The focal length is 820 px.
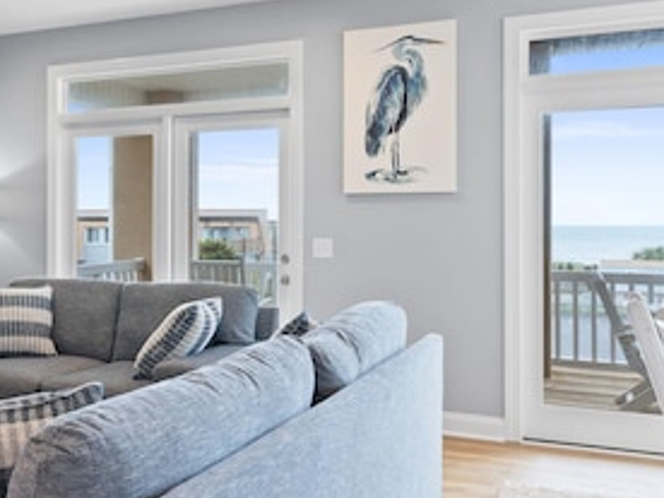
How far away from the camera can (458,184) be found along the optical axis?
15.0 ft

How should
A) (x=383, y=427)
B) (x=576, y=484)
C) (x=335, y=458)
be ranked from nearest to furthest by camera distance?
(x=335, y=458), (x=383, y=427), (x=576, y=484)

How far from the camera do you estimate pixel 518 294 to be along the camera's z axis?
14.8ft

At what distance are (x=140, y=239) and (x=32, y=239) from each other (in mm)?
846

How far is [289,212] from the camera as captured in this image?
4925 millimetres

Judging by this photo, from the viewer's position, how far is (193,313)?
3.80 m

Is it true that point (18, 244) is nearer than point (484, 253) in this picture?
No

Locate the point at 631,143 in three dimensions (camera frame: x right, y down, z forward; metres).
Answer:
(1.46, -0.54, 4.42)

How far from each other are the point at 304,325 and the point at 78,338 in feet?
5.79

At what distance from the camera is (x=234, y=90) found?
5.05 metres

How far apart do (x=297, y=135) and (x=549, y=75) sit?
1393 mm

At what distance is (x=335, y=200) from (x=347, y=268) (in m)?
0.40

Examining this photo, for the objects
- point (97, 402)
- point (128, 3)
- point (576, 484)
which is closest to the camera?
point (97, 402)

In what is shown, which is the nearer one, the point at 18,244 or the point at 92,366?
the point at 92,366

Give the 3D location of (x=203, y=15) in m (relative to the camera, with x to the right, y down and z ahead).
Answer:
(-0.81, -1.46, 5.00)

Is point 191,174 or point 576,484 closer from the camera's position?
point 576,484

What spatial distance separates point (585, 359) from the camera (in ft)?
14.9

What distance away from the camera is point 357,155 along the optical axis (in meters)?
4.73

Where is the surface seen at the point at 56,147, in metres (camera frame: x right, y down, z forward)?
(-1.92, -0.70, 5.42)

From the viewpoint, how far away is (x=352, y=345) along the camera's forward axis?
7.94 ft

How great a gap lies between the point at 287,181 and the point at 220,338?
1.21 metres

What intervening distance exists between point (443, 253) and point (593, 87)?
1118mm

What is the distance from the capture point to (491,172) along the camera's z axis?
4519 mm
